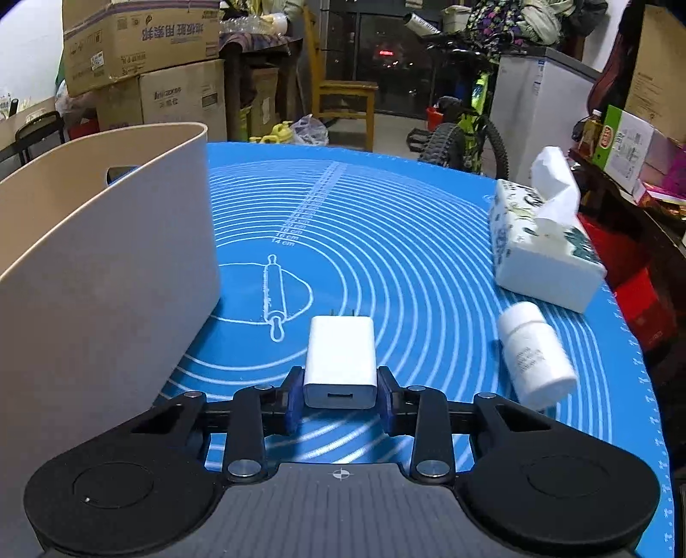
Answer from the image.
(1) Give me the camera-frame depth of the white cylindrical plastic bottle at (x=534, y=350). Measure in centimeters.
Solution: 15.4 cm.
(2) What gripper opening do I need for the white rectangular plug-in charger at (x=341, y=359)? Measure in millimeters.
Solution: 29 mm.
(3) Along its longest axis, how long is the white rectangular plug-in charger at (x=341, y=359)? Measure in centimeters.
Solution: 4.3 cm.
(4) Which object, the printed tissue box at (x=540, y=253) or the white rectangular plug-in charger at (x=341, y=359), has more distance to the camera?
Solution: The printed tissue box.
